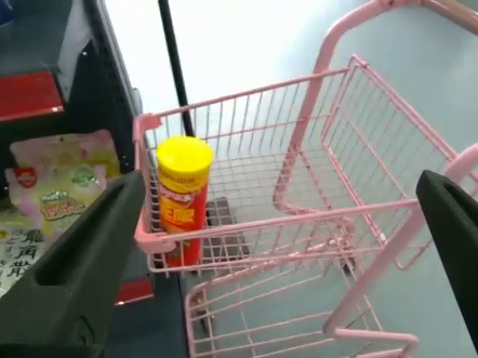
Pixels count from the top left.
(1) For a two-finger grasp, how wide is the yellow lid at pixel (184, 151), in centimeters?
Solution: 6.7 cm
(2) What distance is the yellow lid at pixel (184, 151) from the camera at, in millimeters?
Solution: 432 mm
